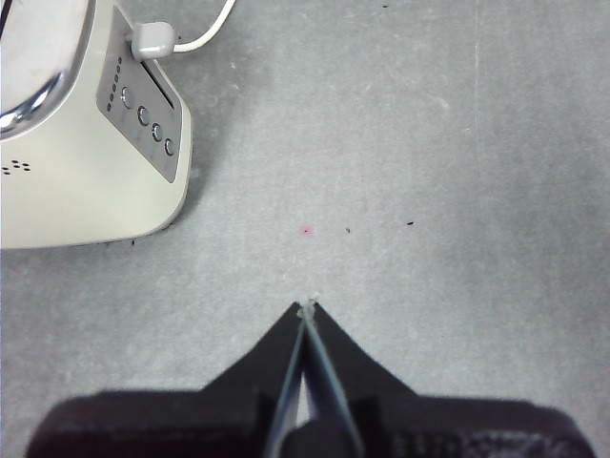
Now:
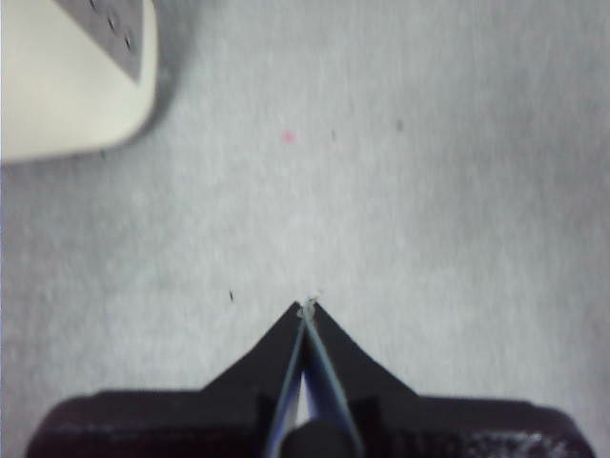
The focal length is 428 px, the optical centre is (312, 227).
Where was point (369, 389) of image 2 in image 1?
on the gripper
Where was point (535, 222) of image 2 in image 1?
[543, 321]
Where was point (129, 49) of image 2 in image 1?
[167, 153]
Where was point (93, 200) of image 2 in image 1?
[119, 284]
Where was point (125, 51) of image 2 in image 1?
[163, 155]
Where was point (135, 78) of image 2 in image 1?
[171, 177]
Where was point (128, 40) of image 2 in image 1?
[166, 146]
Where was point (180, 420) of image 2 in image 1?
on the gripper
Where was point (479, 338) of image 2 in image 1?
hidden
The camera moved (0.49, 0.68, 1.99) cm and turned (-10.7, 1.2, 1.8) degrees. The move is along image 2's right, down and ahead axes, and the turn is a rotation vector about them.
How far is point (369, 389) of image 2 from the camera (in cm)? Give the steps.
In image 1: it moves with the camera, so can't triangulate
Depth by eye ≈ 8.2 cm
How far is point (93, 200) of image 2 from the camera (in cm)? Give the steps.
In image 1: (119, 284)
Lens distortion: small
Without the rotation = (119, 284) rotated by (10.7, -1.2, -1.8) degrees = (110, 210)
Shift in x = 110 - 93 = 17 px
Pixels from centre = 110 - 312 = -202 px
Depth = (focal length * move right - pixels from centre * move ahead) / shift = (428 * 0.49 - (-202) * 1.99) / 17 = (209.72 - (-401.98)) / 17 = 611.7 / 17 = 36.0 cm
